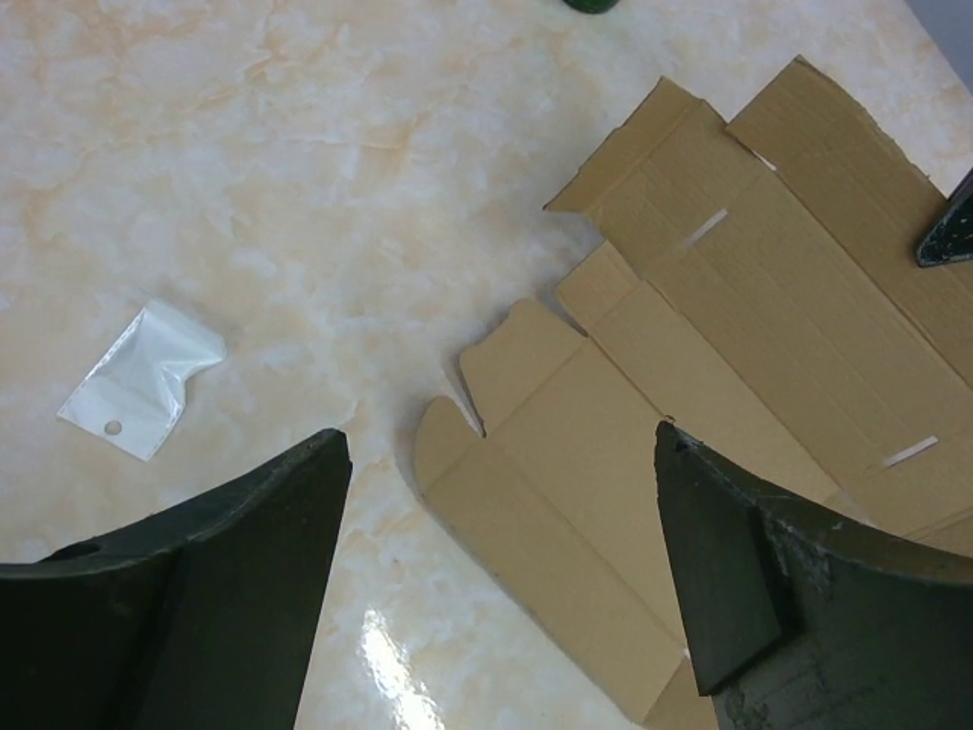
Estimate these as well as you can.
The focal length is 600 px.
The direction the box at <754, 304> must move sideways to be horizontally centred in the image is left.
To place the small white packet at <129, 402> at the box at <754, 304>, the robot would have to move it horizontally to the right in the image.
